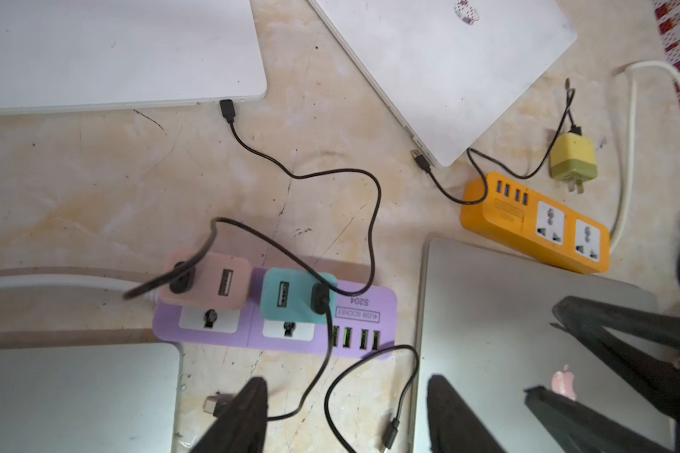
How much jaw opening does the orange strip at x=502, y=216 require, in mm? 57
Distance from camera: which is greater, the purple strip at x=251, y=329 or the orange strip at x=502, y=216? orange strip
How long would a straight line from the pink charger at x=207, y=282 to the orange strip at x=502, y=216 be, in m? 0.246
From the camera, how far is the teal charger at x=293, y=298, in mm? 150
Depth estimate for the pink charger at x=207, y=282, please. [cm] 14.0
